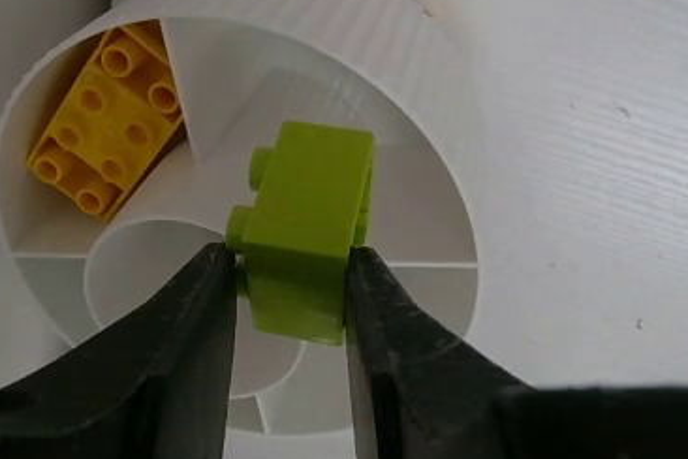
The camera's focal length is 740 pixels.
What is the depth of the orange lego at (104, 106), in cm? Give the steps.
True span ~ 3.4 cm
Opposite edges: (71, 85), (166, 146)
Apparent span = sqrt((166 - 71)**2 + (146 - 85)**2) = 113 px
Depth = focal length * true span / apparent span = 740 * 3.4 / 113 = 22.3 cm
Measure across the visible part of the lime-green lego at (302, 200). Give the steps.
True span ~ 4.2 cm
Opposite edges: (274, 331), (319, 125)
Apparent span = sqrt((319 - 274)**2 + (331 - 125)**2) = 211 px
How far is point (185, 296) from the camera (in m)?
0.11
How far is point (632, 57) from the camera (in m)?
0.26
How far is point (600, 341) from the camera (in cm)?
32.3
